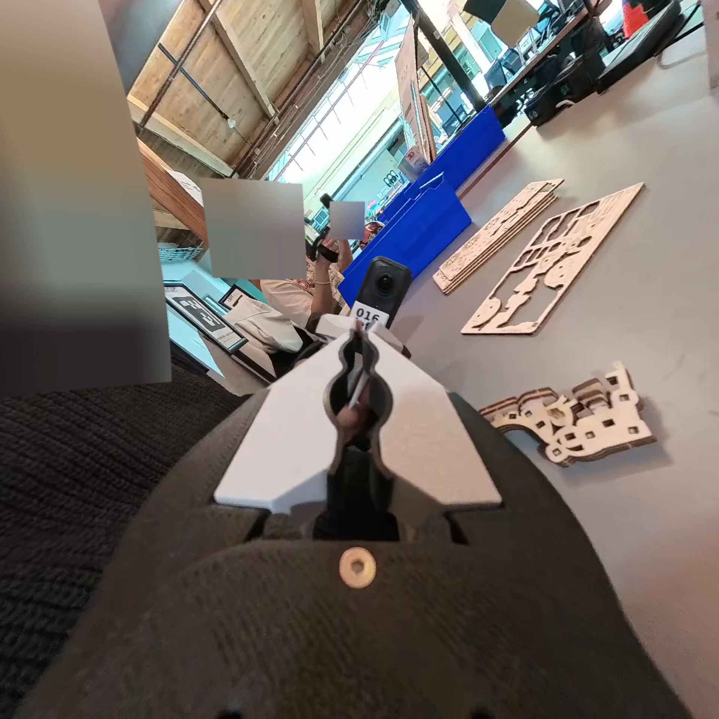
Any idea how far point x=227, y=122 is from the grey table near x=642, y=350?
5865mm
I want to know how far the grey table near x=642, y=350 is from the camera.
158mm
I'd like the distance from the camera to point x=449, y=35.
4759mm
Where along the depth axis is point x=489, y=449, counting from the camera?
75mm
